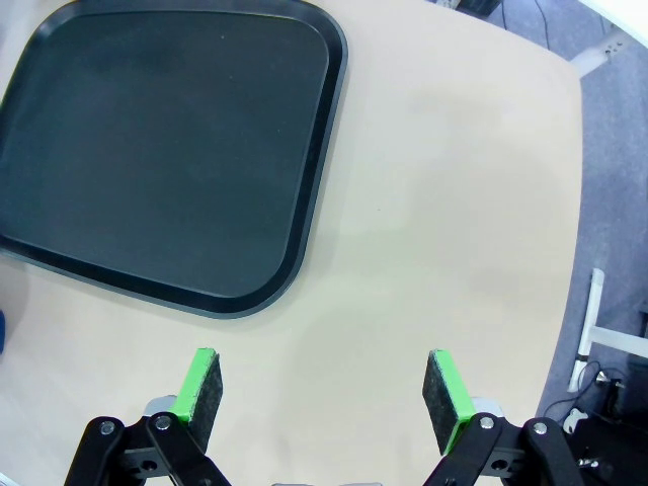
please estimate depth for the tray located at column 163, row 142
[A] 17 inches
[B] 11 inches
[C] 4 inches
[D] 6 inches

[B] 11 inches

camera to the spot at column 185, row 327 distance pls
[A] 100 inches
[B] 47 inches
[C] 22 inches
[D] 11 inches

[D] 11 inches

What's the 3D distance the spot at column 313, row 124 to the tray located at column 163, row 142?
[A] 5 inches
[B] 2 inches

[A] 5 inches

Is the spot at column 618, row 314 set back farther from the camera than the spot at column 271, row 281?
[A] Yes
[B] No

[A] Yes

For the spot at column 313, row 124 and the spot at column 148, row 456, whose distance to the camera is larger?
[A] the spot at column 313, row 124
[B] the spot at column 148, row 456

[A] the spot at column 313, row 124

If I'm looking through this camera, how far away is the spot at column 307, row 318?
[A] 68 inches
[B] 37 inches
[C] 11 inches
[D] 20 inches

[C] 11 inches

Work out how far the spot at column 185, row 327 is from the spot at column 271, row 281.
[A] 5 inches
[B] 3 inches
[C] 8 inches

[B] 3 inches

